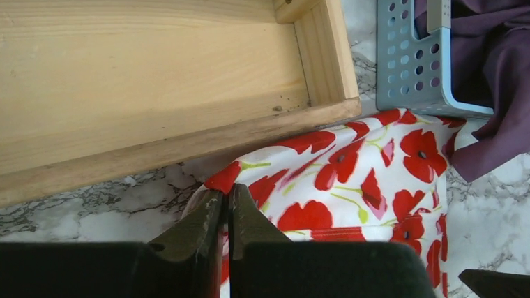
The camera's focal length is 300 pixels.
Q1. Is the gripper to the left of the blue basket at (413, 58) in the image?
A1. yes

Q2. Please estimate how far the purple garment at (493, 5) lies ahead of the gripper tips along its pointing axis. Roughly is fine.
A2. 0.20 m

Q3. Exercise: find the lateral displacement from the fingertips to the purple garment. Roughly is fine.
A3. right: 0.24 m

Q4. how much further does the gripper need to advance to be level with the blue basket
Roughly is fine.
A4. 0.16 m

